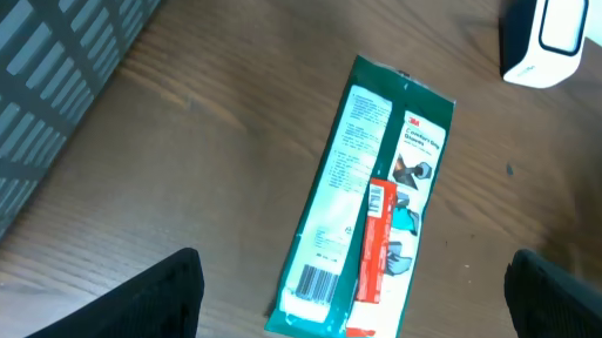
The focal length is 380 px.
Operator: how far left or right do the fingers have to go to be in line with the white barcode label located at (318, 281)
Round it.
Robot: 3 cm to the left
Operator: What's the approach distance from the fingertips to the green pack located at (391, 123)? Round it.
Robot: roughly 32 cm
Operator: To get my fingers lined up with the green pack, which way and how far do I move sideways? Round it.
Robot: 4 cm to the right
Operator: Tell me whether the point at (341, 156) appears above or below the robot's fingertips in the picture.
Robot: above
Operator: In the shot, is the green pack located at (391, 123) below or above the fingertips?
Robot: above
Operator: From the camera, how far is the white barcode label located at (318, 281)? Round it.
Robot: roughly 37 cm
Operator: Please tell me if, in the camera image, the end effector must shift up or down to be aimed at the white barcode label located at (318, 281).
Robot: down
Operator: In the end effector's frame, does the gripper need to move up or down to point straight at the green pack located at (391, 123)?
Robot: down
